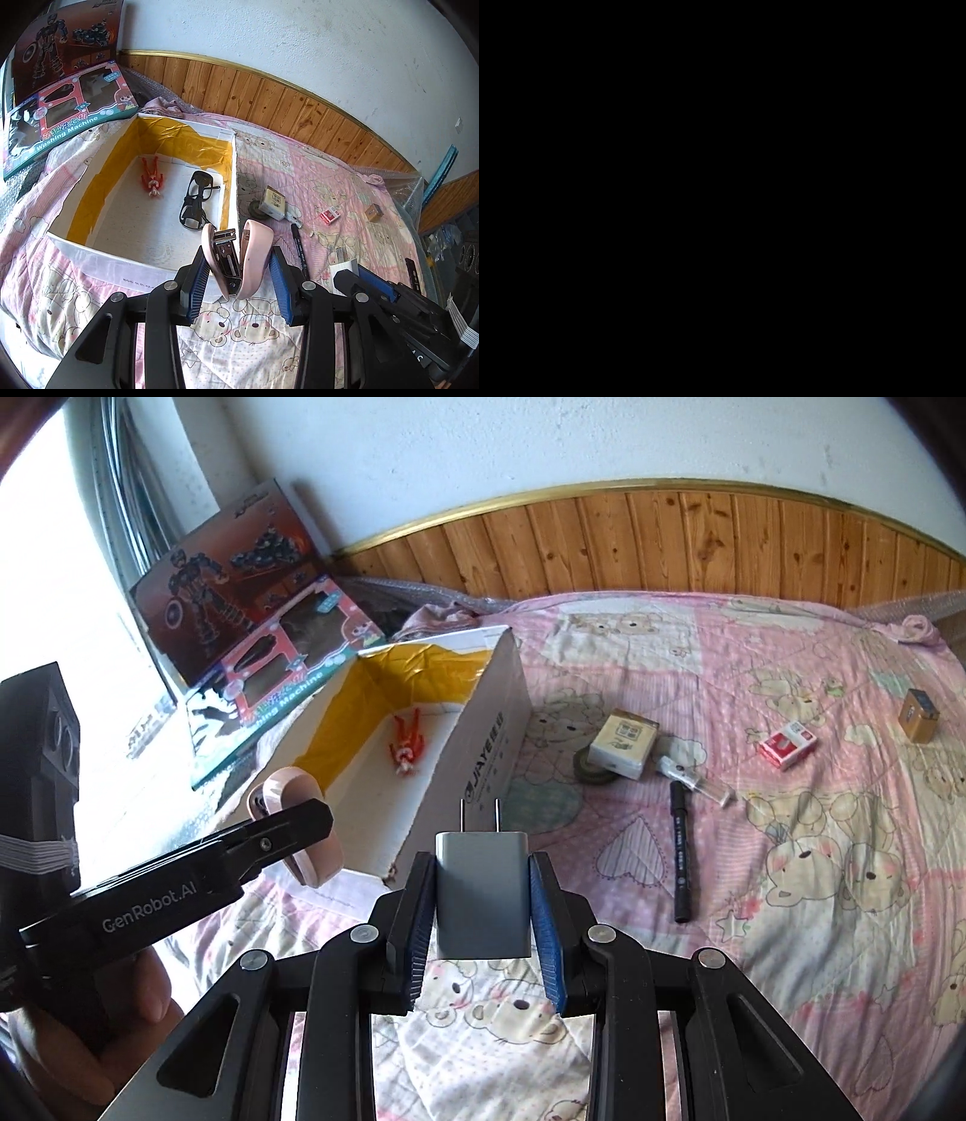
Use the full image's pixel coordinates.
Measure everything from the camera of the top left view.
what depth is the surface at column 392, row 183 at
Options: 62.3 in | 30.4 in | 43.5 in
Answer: 30.4 in
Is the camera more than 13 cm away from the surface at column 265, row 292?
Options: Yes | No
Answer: Yes
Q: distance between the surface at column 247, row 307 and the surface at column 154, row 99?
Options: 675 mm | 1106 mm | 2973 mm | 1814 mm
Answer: 675 mm
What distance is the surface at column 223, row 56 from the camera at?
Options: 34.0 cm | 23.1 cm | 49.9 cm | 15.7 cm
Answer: 49.9 cm
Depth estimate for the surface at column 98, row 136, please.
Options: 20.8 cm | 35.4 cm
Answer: 35.4 cm
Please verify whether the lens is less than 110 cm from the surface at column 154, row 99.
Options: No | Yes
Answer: Yes
